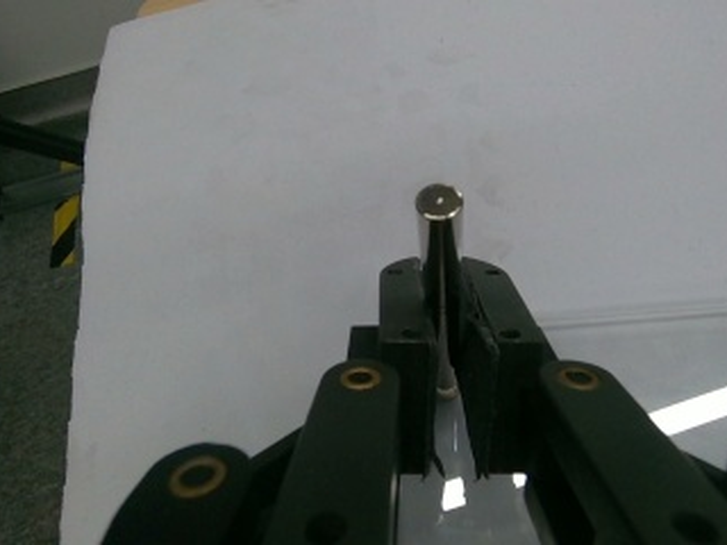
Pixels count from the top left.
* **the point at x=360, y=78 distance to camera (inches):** 7.5
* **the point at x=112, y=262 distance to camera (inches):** 6.3
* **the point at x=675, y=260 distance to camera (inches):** 5.1
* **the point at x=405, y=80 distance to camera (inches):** 7.4
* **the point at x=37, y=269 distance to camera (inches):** 40.6
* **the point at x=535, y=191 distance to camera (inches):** 5.9
